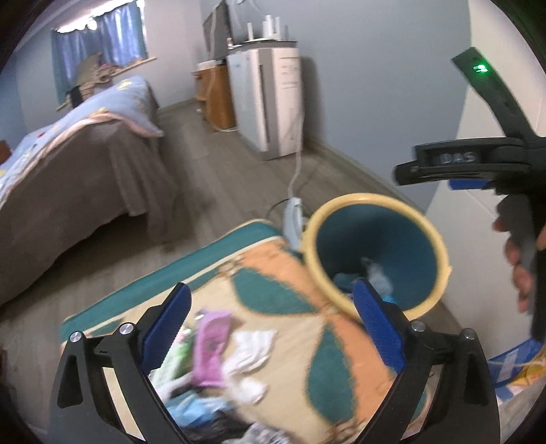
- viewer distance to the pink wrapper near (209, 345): 23.3 cm.
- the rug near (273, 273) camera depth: 31.9 cm.
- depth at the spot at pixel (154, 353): 6.3 cm.
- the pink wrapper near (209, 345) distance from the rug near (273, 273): 14.5 cm.
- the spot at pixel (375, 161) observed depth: 73.9 cm.
